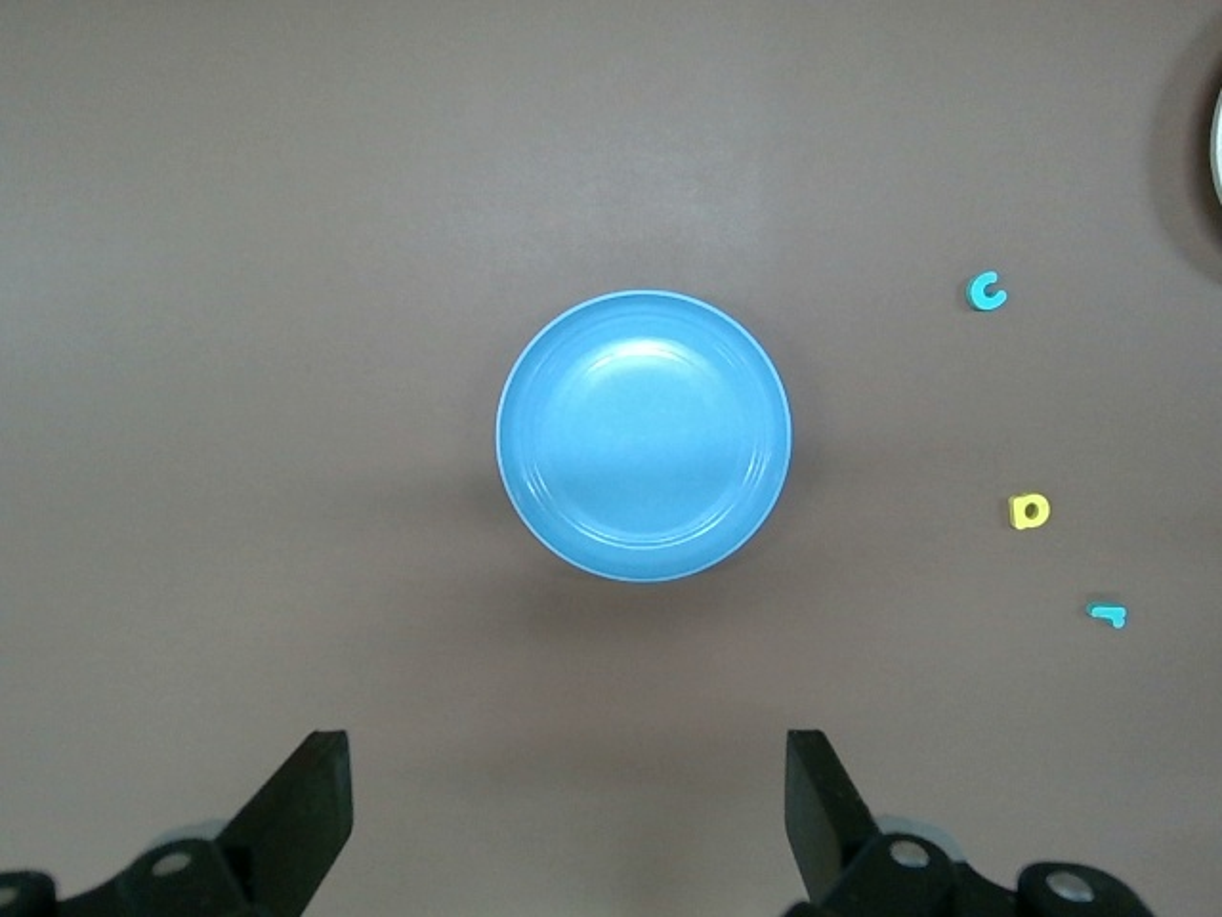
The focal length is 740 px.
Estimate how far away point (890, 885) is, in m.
0.098
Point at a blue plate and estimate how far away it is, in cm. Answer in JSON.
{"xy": [642, 419], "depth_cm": 51.3}
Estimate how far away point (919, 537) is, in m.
0.532
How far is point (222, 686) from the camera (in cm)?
55.7
